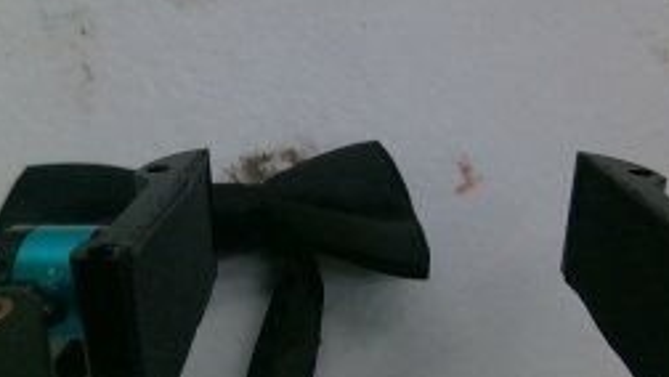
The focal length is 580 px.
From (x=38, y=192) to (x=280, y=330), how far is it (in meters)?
0.063

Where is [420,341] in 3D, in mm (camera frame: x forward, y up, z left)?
(144, -38, -21)

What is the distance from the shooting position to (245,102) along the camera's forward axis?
0.555 ft

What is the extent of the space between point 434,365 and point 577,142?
0.273 ft

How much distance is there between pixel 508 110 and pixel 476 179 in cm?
2.8

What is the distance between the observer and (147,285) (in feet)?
0.243

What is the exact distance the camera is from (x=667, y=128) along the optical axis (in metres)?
0.182

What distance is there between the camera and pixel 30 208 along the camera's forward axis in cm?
12.7

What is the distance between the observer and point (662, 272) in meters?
0.080

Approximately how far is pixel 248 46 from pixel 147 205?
0.352ft

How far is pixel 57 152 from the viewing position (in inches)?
6.11

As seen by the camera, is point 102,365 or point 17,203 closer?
point 102,365

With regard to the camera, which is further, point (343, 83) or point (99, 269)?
point (343, 83)

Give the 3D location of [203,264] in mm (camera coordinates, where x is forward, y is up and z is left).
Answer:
(99, -13, 22)

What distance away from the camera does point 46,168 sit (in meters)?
0.137

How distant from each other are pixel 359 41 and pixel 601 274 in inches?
4.50

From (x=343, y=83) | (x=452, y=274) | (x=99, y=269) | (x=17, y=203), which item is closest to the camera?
(x=99, y=269)

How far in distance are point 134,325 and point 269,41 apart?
126 millimetres

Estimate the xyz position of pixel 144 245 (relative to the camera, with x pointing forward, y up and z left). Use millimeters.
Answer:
(74, -7, 24)

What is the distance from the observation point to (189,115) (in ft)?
0.542

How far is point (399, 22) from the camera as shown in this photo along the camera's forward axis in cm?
18.9

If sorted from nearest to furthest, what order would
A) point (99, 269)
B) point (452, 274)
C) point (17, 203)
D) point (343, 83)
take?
point (99, 269) < point (17, 203) < point (452, 274) < point (343, 83)

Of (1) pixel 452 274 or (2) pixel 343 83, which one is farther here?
(2) pixel 343 83
